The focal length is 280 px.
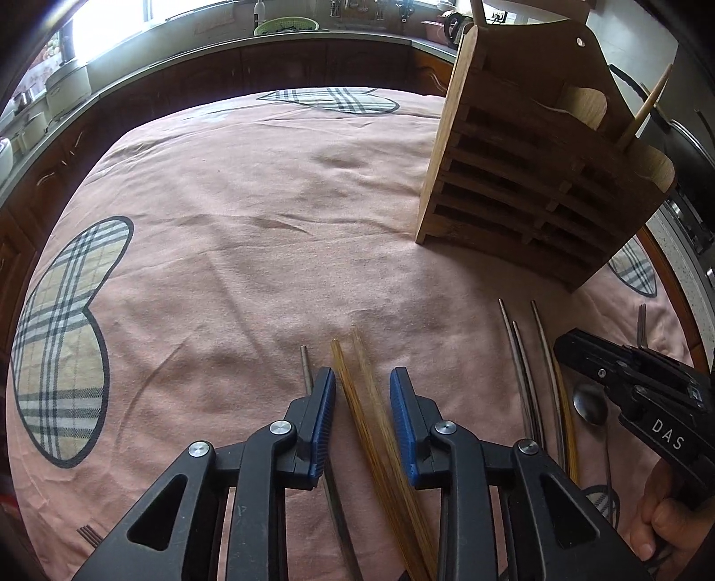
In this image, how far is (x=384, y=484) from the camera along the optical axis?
11.1 cm

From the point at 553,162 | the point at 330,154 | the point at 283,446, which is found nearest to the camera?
the point at 283,446

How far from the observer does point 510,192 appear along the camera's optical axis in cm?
13.8

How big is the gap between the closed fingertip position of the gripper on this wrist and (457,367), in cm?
5.5

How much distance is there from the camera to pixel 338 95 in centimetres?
31.9

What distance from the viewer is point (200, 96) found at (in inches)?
31.80

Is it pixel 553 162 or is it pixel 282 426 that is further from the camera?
pixel 553 162

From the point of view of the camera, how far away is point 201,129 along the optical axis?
251 millimetres

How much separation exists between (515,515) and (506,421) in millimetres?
88

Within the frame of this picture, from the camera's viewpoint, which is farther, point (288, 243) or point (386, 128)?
point (386, 128)

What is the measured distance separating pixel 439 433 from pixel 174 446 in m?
0.125

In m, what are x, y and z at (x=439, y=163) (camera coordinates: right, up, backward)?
(0.044, 0.082, -0.139)

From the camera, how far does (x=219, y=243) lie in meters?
0.166

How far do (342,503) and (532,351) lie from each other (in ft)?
0.471

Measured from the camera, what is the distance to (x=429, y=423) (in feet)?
0.277

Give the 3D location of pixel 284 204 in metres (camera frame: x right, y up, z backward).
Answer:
(-0.057, 0.076, -0.189)

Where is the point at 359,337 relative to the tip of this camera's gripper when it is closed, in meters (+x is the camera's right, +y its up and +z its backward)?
(-0.001, 0.019, -0.016)

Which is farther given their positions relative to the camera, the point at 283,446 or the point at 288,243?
the point at 288,243

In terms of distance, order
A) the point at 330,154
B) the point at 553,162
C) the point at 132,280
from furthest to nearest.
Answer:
the point at 330,154, the point at 132,280, the point at 553,162

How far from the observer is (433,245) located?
7.32 inches

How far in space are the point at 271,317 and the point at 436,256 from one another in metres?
0.113

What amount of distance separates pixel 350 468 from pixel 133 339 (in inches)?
5.69

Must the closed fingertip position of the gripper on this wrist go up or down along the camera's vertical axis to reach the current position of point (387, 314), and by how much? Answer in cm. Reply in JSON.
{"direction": "up", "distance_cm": 3.0}

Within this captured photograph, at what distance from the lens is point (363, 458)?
11.7 cm

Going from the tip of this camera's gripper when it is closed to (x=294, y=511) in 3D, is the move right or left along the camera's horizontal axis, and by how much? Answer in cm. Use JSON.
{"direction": "left", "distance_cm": 3.1}

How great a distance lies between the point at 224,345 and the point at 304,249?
7.7cm

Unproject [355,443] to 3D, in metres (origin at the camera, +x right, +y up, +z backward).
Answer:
(-0.003, -0.064, -0.120)
